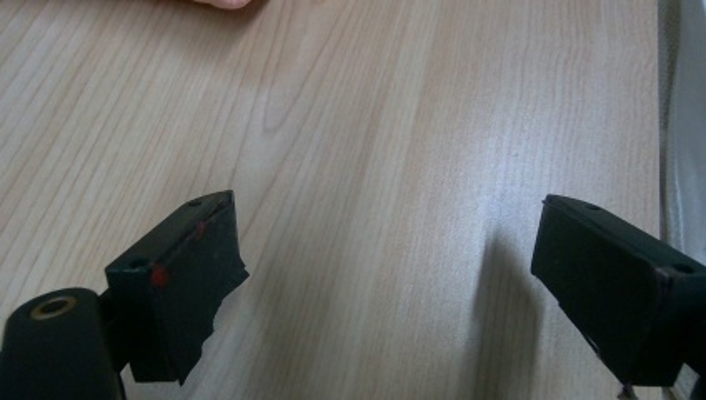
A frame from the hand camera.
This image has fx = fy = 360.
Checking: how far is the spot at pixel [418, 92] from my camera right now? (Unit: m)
0.127
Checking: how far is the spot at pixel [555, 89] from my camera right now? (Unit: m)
0.126
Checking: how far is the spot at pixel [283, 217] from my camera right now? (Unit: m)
0.114
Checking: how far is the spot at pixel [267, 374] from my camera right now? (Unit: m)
0.099
